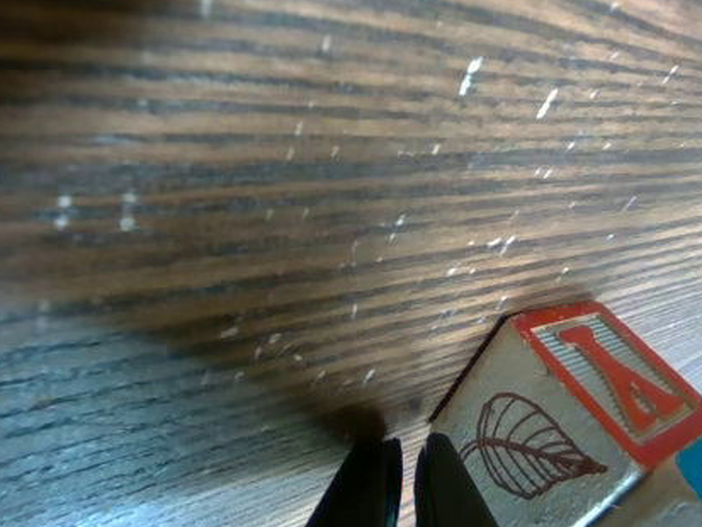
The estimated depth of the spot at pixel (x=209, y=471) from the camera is 7.5 cm.
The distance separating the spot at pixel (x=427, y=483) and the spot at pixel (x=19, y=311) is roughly 5.5 cm.
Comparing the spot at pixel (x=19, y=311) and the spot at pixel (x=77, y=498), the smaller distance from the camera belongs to the spot at pixel (x=19, y=311).
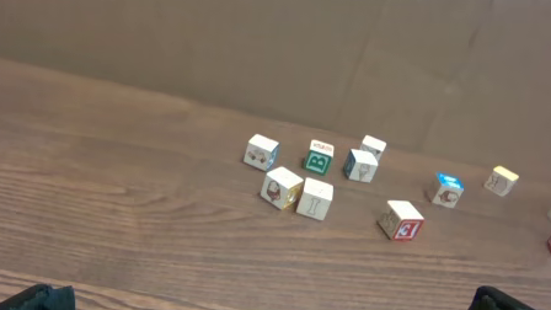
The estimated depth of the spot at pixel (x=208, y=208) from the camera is 38.9 cm.
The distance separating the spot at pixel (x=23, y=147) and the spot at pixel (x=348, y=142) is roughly 43.6 cm.
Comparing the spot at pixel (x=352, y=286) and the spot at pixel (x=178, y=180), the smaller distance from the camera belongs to the spot at pixel (x=352, y=286).
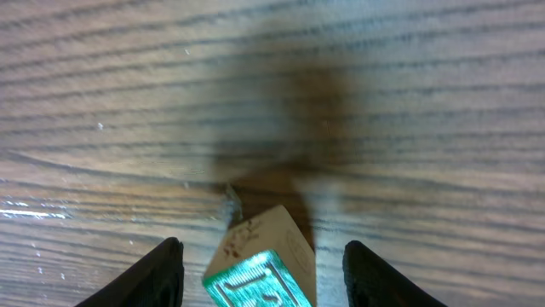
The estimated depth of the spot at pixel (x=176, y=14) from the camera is 10.1 cm.
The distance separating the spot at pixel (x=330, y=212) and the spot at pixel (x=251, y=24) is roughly 7.9 cm.
